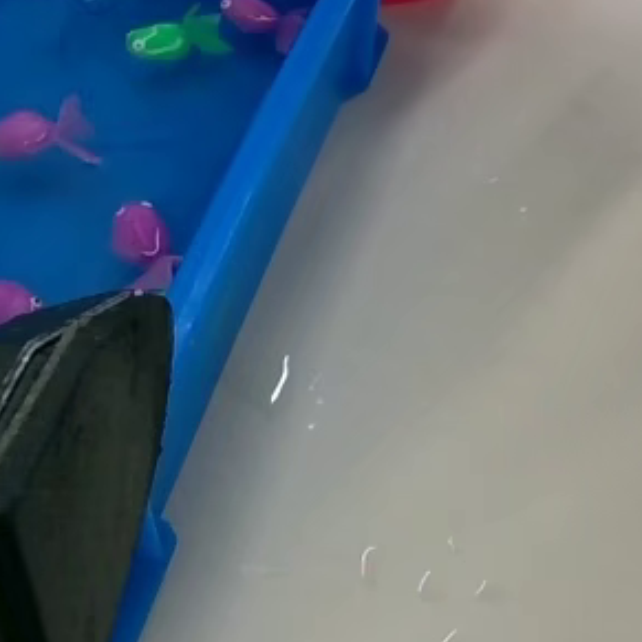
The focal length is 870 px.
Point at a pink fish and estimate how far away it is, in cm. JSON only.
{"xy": [140, 234], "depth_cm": 27.7}
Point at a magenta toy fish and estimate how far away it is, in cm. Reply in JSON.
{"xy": [23, 135], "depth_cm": 28.5}
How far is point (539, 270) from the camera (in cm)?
32.5
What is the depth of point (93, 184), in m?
0.29
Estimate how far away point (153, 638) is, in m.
0.23
